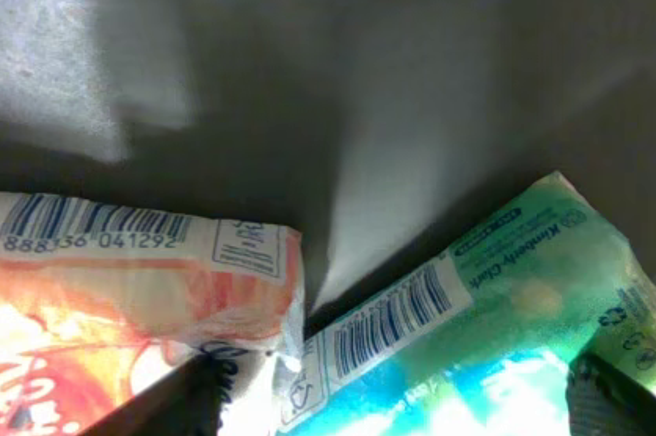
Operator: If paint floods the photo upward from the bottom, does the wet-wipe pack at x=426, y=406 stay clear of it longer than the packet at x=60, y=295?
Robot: no
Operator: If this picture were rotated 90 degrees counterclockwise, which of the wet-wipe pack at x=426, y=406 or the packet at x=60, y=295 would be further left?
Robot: the packet
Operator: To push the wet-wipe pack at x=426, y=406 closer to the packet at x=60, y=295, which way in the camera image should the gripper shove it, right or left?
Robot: left
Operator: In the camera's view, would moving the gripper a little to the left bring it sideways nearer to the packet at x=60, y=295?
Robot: yes
